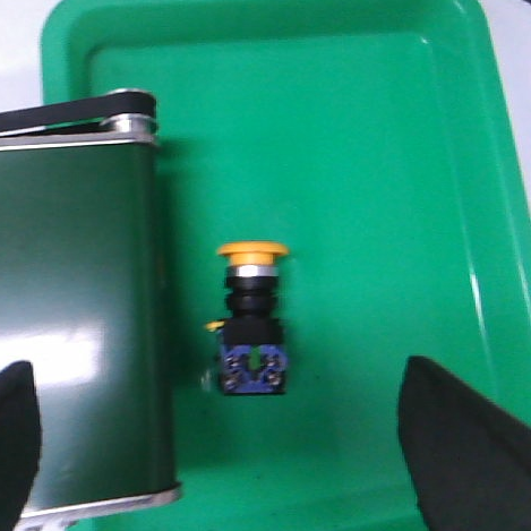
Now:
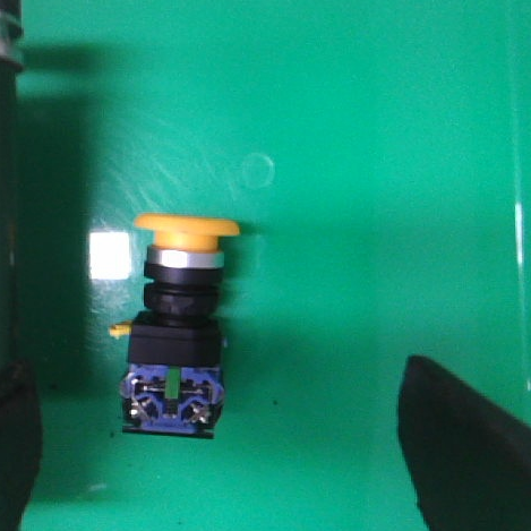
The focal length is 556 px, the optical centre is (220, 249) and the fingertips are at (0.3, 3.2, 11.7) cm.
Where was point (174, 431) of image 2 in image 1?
[259, 392]
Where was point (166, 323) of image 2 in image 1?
[245, 317]
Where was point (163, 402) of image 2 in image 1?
[249, 372]
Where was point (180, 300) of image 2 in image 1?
[255, 299]
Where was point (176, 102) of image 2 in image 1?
[230, 172]
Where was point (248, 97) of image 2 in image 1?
[276, 166]
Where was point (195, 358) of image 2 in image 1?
[268, 337]
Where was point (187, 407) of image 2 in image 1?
[265, 374]
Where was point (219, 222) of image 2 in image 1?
[275, 244]
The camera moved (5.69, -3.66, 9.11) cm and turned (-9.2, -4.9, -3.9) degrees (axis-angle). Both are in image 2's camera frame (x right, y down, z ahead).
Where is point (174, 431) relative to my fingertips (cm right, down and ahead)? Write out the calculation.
Match in image 1: (259, 392)
Lens distortion: small
Corrected for the turn = (259, 392) rotated by (9.2, 4.9, 3.9) degrees = (299, 305)
Shift in y = 305 - 431 = -126 px
Pixels from centre = 305 - 249 = 56 px
Depth = (focal length * move down - pixels from centre * move ahead) / shift = (556 * (-3.66) - 56 * 9.11) / (-126) = (-2034.96 - 510.16) / (-126) = -2545.12 / (-126) = 20.2 cm
Right of the camera = (x - centre x) * depth / focal length = (174 - 220) * 20.2 / 556 = -1.7 cm
Down from the camera = (y - centre y) * depth / focal length = (431 - 249) * 20.2 / 556 = 6.6 cm
From the fingertips = (right, down, depth) - fingertips = (-1.7, 6.6, 20.2) - (0.3, 3.2, 11.7) = (-2.0, 3.4, 8.5) cm
Between the fingers? no
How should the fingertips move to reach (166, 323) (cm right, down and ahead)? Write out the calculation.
Match in image 1: (245, 317)
Lens distortion: small
Corrected for the turn = (245, 317) rotated by (9.2, 4.9, 3.9) degrees = (291, 231)
Shift in x = 291 - 166 = 125 px
Pixels from centre = 291 - 220 = 71 px
Depth = (focal length * move right - pixels from centre * move ahead) / shift = (556 * 5.69 - 71 * 9.11) / 125 = (3163.64 - 646.81) / 125 = 2516.83 / 125 = 20.1 cm
Right of the camera = (x - centre x) * depth / focal length = (166 - 220) * 20.1 / 556 = -2.0 cm
Down from the camera = (y - centre y) * depth / focal length = (323 - 249) * 20.1 / 556 = 2.7 cm
From the fingertips = (right, down, depth) - fingertips = (-2.0, 2.7, 20.1) - (0.3, 3.2, 11.7) = (-2.3, -0.5, 8.4) cm
Between the fingers? no
